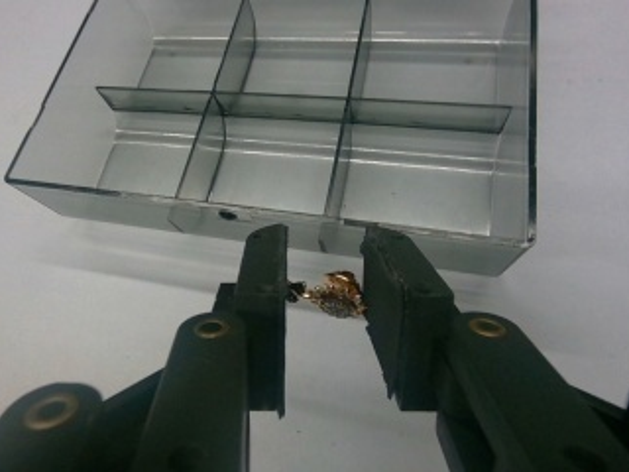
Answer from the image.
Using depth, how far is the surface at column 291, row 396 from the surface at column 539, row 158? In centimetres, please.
About 13.5 cm
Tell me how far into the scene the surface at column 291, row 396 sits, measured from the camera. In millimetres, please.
About 154 mm
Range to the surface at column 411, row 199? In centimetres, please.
About 17.5 cm
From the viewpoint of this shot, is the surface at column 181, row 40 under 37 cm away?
Yes
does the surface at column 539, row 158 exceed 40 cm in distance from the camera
No
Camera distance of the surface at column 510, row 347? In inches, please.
About 2.7 in
